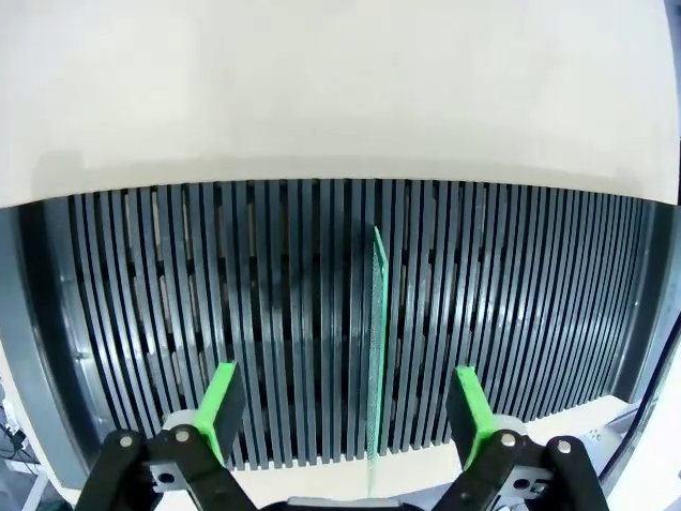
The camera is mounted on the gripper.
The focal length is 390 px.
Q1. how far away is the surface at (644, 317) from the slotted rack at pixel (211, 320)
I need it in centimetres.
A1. 33 centimeters

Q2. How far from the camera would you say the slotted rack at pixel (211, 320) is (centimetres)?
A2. 19 centimeters

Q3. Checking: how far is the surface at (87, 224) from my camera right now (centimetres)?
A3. 17 centimeters

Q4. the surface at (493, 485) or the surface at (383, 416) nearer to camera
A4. the surface at (493, 485)

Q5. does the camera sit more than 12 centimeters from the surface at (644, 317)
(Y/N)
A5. Y

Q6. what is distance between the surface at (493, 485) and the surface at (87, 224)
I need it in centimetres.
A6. 21 centimeters

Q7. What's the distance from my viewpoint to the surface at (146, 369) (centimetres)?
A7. 19 centimeters

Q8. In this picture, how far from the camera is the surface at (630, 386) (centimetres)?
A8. 26 centimeters

